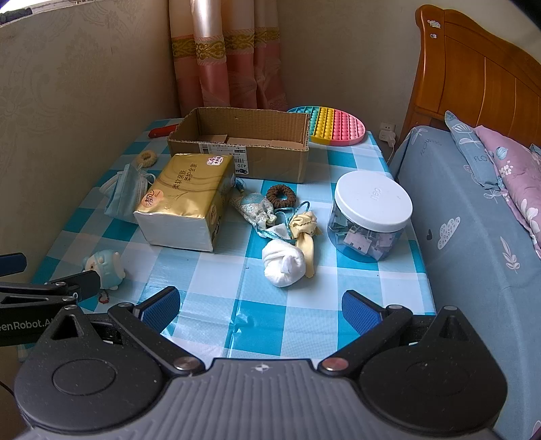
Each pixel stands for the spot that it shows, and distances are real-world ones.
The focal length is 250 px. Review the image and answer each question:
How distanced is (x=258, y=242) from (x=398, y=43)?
119.5 centimetres

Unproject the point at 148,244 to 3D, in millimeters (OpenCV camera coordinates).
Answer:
(-155, 16, 315)

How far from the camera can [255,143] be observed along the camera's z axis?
1.566 feet

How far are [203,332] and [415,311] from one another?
24.0cm

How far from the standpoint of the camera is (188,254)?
30.6 centimetres

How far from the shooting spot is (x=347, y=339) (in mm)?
232

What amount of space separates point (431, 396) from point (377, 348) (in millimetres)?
26

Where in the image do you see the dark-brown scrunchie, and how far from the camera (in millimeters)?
[281,196], 376 millimeters

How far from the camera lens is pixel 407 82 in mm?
923

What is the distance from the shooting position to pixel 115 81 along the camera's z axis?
1.297 feet

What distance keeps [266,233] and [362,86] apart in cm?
112.2

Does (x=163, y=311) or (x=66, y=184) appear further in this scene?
(x=66, y=184)

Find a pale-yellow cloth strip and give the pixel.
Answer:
[306, 234]

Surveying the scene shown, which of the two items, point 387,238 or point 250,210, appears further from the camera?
point 250,210

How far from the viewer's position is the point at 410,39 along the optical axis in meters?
0.757

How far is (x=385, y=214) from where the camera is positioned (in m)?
0.255

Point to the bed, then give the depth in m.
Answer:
(473, 237), 0.510 m

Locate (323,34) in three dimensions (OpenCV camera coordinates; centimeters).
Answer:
(27.2, -89.9, 85.2)

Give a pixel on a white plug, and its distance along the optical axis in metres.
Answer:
(387,132), 1.146 metres

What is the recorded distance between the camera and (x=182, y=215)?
0.266 meters

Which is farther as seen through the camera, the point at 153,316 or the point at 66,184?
the point at 66,184
